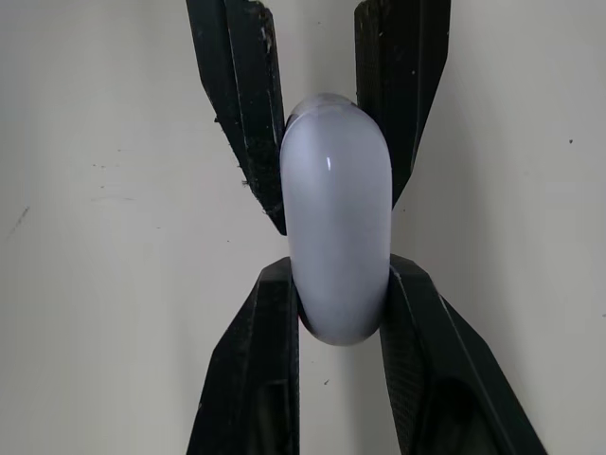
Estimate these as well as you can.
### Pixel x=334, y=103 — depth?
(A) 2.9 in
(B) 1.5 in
A

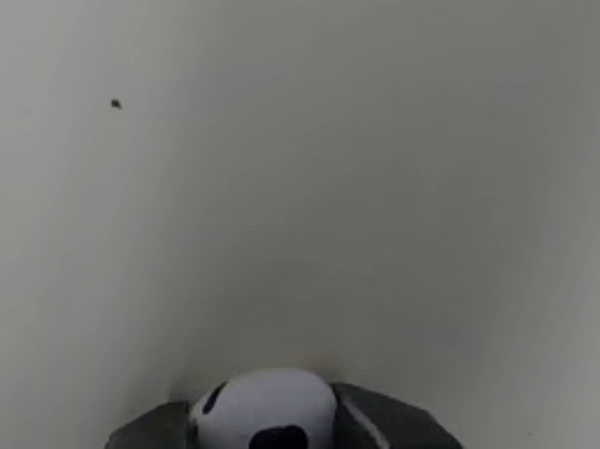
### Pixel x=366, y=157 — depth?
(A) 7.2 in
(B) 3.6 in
B

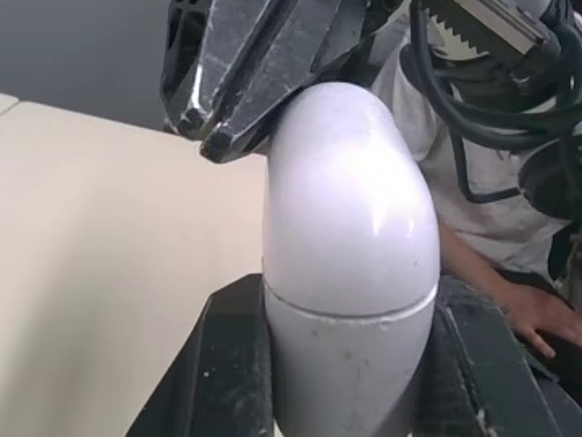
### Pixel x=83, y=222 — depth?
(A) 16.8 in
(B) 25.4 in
A

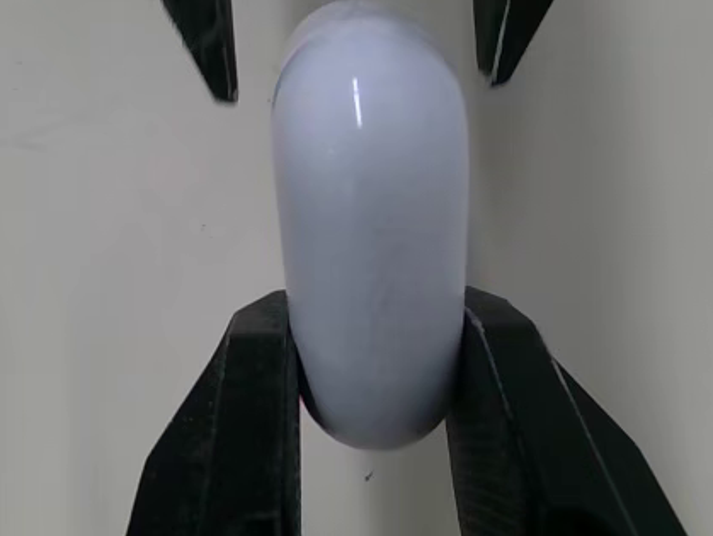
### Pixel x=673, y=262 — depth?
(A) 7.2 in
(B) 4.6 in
A

